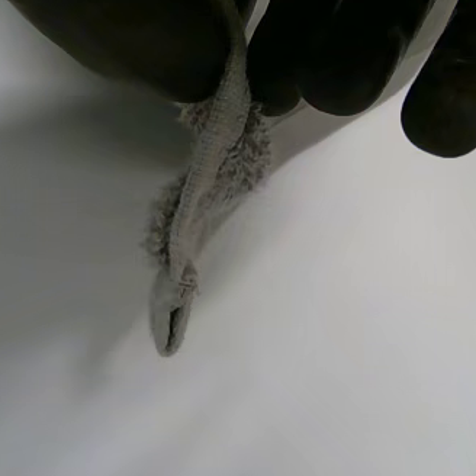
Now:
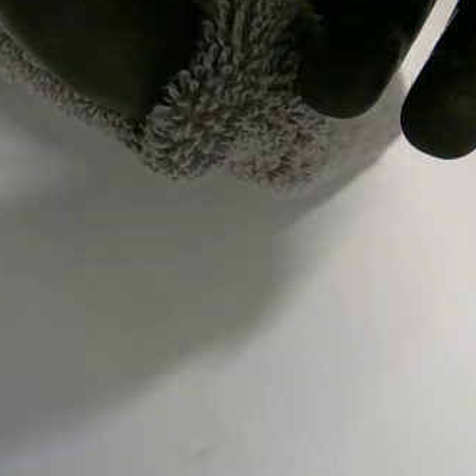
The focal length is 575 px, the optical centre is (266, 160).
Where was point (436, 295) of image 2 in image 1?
[344, 143]
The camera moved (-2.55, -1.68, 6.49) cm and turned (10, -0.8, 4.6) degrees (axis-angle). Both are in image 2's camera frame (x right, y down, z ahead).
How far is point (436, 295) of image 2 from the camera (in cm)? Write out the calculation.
In image 1: (344, 143)
Lens distortion: small
With the camera's turn undone = (344, 143) rotated by (-10, 0.8, -4.6) degrees = (355, 237)
Disparity in x = 355 − 436 = -81 px
Pixels from centre = 355 − 266 = 89 px
Depth = (focal length × move right − pixels from centre × move ahead) ÷ disparity = (575 × (-2.55) − 89 × 6.49) ÷ (-81) = (-1466.25 − 577.61) ÷ (-81) = -2043.86 ÷ (-81) = 25.2 cm
